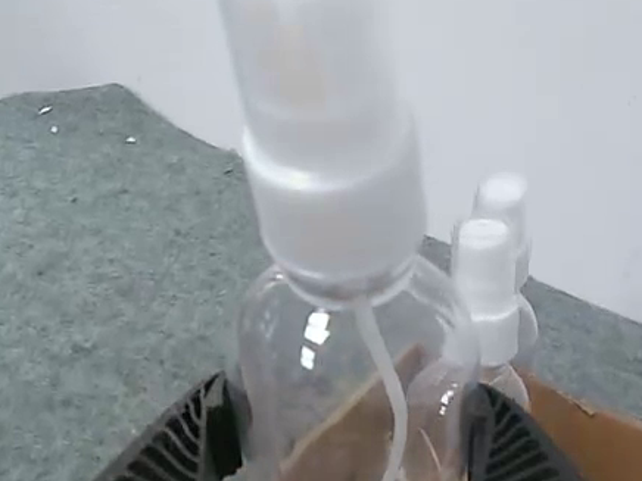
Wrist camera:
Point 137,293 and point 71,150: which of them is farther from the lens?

point 71,150

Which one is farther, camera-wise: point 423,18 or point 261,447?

point 423,18

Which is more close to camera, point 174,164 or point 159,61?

point 174,164

